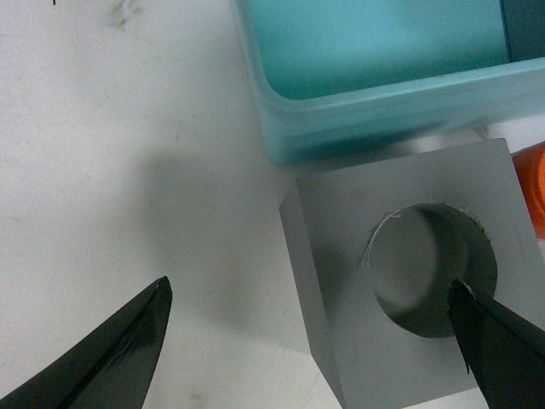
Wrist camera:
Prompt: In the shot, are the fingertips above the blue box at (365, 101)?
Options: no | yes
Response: no

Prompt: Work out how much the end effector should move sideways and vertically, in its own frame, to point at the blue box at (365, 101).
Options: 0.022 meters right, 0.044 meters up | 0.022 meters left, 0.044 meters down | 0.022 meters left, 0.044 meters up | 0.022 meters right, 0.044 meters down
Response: 0.022 meters right, 0.044 meters up

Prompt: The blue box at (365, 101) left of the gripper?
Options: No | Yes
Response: No

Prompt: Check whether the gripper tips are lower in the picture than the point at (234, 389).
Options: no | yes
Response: no

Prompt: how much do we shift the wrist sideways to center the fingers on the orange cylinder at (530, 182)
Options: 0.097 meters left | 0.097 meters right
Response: 0.097 meters right

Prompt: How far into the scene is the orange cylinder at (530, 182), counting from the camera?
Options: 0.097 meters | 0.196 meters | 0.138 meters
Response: 0.138 meters

